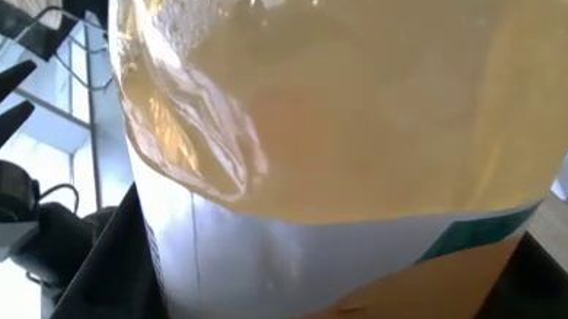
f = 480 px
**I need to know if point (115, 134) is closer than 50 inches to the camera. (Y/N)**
N

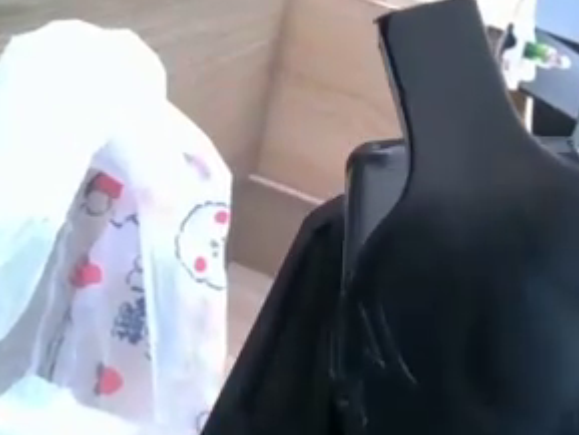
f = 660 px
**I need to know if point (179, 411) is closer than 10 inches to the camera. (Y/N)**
N

